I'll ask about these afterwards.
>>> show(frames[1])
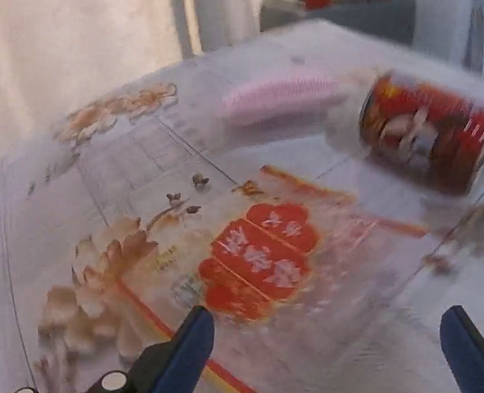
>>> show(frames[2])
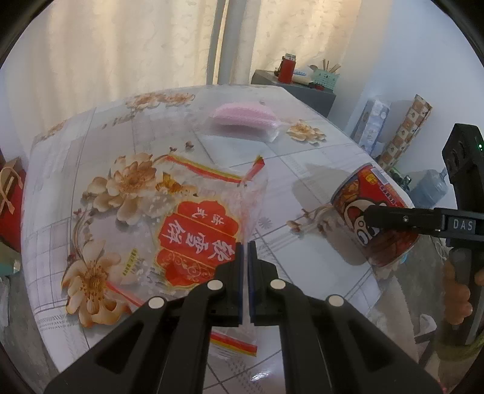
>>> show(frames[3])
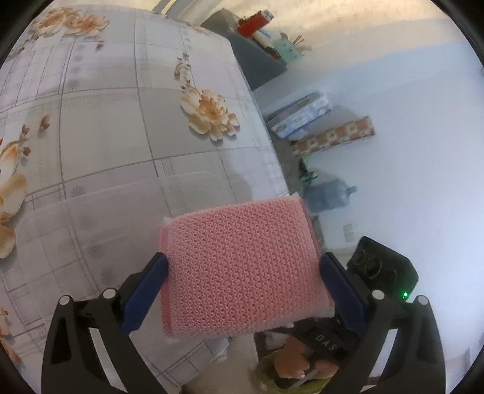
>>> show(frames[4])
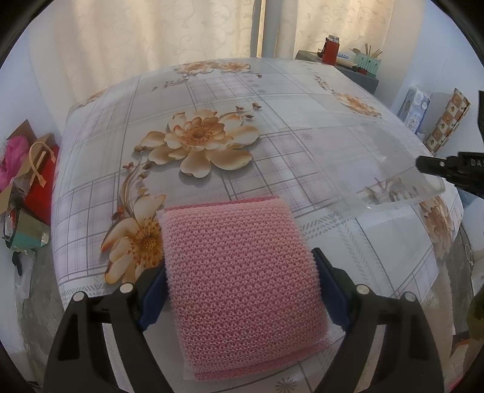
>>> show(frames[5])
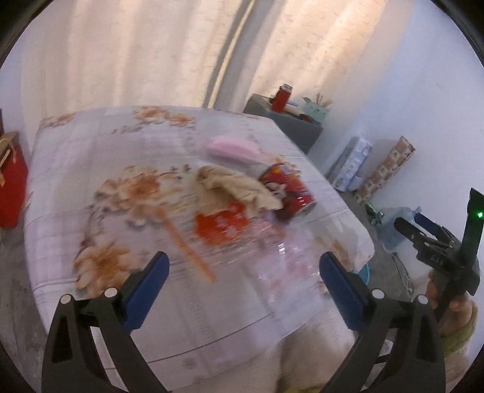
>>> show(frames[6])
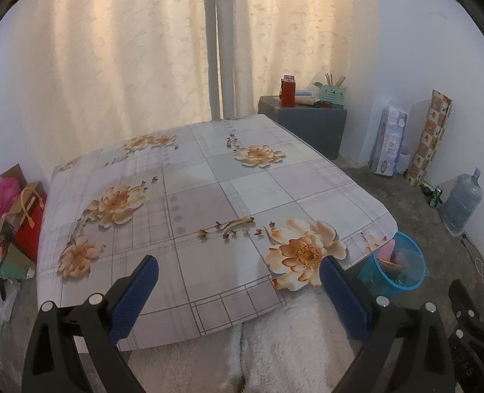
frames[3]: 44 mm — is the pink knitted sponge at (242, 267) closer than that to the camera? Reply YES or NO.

NO

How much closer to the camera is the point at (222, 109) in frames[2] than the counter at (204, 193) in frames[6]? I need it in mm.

86

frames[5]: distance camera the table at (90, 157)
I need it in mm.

241

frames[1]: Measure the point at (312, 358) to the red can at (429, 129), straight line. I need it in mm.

155

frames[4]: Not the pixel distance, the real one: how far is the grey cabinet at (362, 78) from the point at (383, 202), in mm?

1137

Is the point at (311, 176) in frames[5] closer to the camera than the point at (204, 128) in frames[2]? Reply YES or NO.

NO

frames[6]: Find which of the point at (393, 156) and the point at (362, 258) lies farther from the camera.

point at (393, 156)

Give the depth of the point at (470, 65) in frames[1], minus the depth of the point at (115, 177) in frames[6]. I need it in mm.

775

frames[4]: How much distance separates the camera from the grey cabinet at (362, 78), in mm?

763

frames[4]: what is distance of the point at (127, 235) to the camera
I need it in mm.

122

